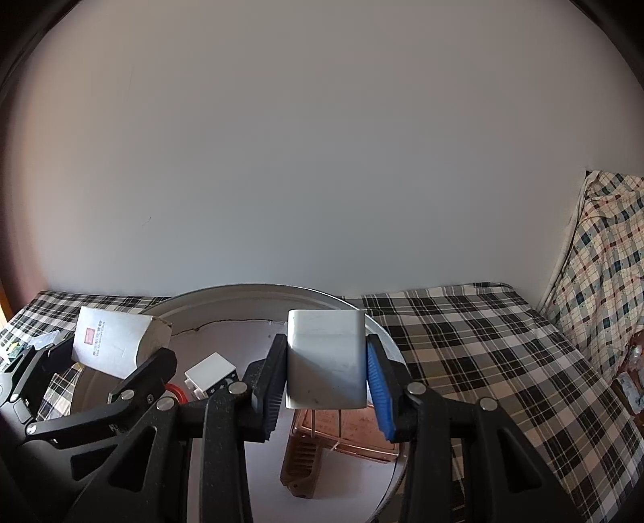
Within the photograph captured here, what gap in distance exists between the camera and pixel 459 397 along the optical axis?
19.2 cm

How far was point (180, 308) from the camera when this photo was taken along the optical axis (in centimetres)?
23.9

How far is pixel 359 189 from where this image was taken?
0.31m

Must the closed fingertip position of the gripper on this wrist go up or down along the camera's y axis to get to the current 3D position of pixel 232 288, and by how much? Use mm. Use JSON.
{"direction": "up", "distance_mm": 24}

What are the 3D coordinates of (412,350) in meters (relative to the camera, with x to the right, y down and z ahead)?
(0.101, 0.084, 0.263)

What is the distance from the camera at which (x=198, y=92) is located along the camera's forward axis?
9.31 inches

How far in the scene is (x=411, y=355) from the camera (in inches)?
10.02

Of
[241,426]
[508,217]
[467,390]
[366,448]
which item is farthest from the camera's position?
[508,217]

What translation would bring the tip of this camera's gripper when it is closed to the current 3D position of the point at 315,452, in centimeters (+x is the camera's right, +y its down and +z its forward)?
(-0.7, 8.2, 0.6)

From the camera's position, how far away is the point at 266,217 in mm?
323

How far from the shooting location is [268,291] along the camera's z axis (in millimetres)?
265

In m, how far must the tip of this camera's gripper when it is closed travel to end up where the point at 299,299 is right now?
0.14

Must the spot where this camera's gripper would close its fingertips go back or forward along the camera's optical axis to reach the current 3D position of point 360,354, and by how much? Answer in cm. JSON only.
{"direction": "back", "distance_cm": 2.4}

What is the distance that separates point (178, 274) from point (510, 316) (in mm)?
535

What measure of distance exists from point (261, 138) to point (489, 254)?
407 millimetres

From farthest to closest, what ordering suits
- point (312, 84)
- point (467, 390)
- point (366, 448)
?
point (312, 84) > point (467, 390) > point (366, 448)

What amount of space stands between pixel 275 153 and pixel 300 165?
0.120ft

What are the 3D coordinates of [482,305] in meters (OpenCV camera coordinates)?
(0.259, 0.046, 0.344)

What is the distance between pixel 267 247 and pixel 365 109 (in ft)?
0.77

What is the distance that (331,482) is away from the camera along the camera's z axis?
12.2cm

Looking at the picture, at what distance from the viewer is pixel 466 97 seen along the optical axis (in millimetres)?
249

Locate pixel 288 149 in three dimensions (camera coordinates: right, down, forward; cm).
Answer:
(-4.5, -16.3, 28.6)

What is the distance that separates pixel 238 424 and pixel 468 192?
1.300ft

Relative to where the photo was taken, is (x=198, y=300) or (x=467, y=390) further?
(x=198, y=300)

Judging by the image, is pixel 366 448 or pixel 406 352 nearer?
pixel 366 448

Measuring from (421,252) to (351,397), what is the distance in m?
0.30

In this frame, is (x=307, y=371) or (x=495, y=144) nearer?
(x=307, y=371)
